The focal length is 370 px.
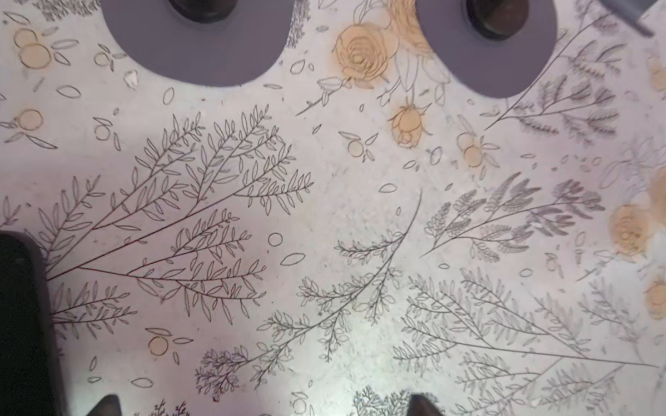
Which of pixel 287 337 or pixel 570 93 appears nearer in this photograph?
pixel 287 337

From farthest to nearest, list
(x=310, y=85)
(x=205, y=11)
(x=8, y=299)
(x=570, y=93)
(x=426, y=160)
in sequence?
(x=570, y=93)
(x=426, y=160)
(x=310, y=85)
(x=205, y=11)
(x=8, y=299)

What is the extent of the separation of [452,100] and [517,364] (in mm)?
126

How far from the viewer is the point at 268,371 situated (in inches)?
6.18

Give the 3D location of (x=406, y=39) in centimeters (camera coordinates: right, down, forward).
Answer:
(3.4, -7.8, 19.4)

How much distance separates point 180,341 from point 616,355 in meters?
0.23

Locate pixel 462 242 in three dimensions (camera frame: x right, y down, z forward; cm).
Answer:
(6.0, 1.6, 19.9)

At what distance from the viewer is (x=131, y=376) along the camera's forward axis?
0.446ft

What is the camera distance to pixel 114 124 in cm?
13.8

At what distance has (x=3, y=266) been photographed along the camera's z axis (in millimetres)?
113

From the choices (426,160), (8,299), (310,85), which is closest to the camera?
(8,299)

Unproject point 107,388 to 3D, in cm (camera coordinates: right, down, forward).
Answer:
(-8.8, 6.5, 13.2)

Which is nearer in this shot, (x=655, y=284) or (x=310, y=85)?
(x=310, y=85)

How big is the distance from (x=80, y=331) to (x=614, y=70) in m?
0.30

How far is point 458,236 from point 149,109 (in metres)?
0.15

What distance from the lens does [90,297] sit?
132 mm

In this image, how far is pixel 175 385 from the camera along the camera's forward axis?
142 mm

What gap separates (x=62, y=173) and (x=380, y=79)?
0.15m

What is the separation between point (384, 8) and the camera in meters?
0.19

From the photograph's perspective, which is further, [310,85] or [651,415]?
[651,415]

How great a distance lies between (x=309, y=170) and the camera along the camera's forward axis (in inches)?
6.69

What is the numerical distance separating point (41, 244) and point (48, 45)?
0.243 feet

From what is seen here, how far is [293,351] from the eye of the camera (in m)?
0.16
